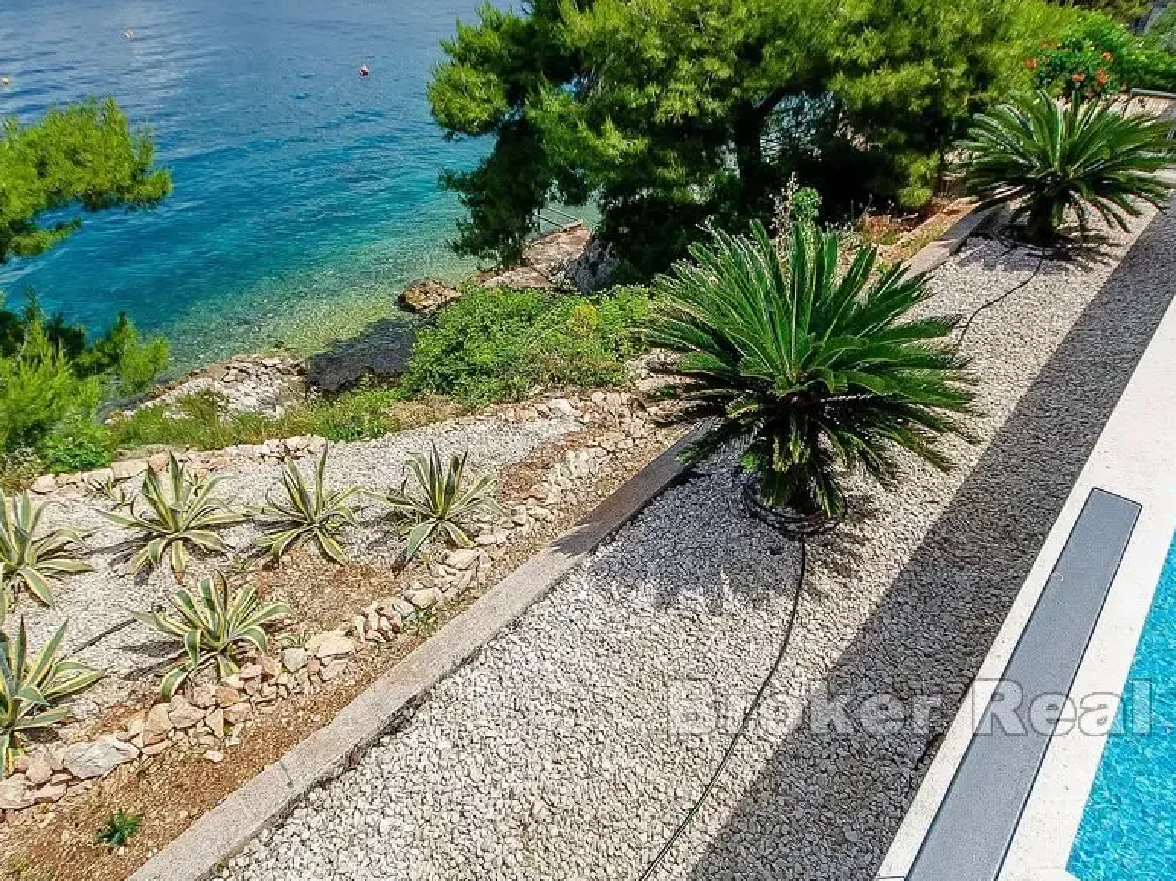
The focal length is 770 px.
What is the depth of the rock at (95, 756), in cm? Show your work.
Edge pixels: (62, 765), (138, 749)
Real size ≈ 38.7 cm
Size in the image = √((138 − 62)² + (765 − 749)²) = 78 px
Depth = focal length × real size ÷ size in the image = 770 × 38.7 ÷ 78 = 382.0 cm
